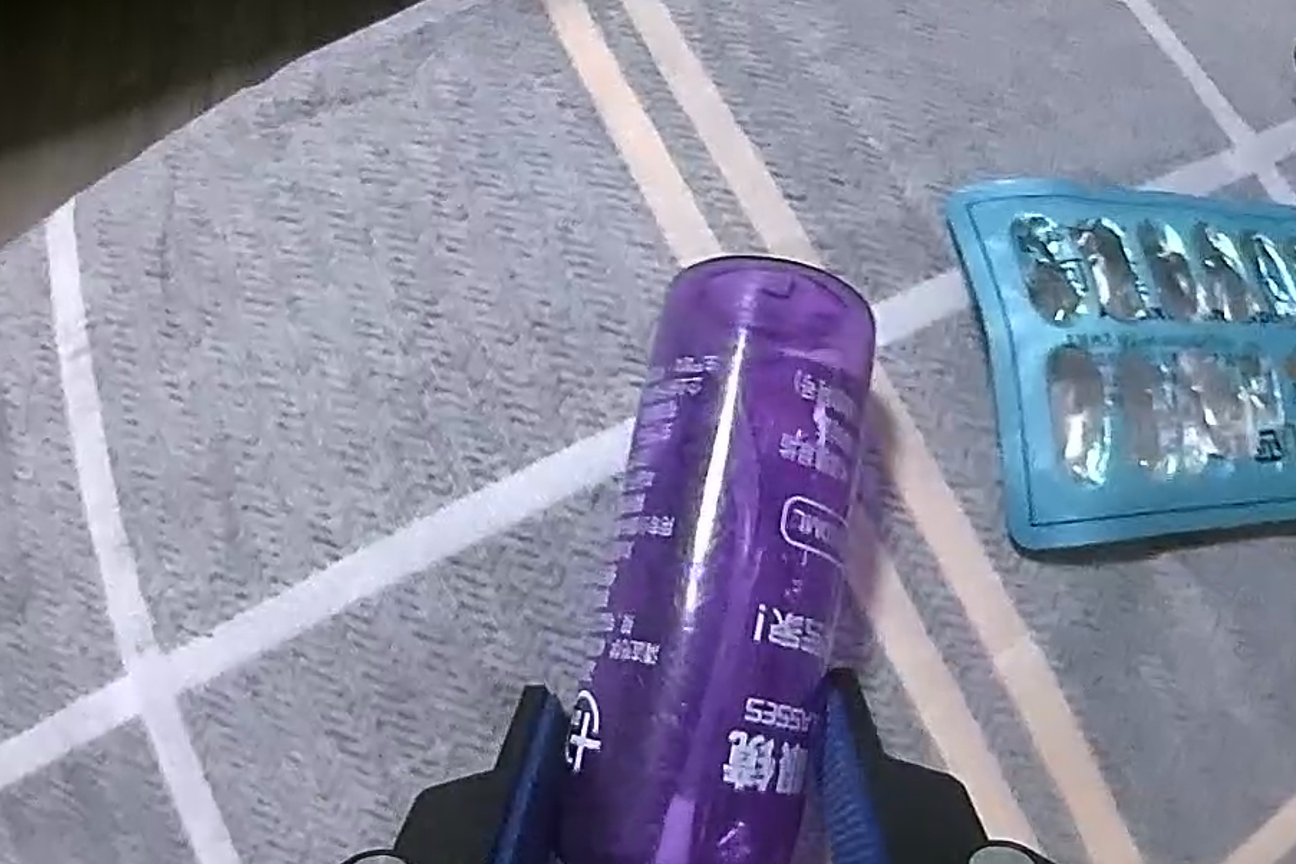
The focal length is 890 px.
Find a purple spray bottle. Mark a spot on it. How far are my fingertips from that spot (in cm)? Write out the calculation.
Where the fingertips would meet: pixel (692, 718), depth ≈ 13.1 cm
Purple spray bottle: pixel (696, 709), depth ≈ 10.2 cm
Forward = object depth - fingertip depth = 10.2 - 13.1 = -2.9 cm
Right of the fingertips ≈ 0.1 cm
Down from the fingertips ≈ -0.9 cm
Distance = √(forward² + right² + down²) = √((-2.9)² + 0.1² + (-0.9)²) = 3.0 cm
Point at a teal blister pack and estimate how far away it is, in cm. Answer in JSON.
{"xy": [1183, 360], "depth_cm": 13.8}
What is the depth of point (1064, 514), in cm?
13.3
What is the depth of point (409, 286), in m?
0.145
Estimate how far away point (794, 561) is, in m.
0.108
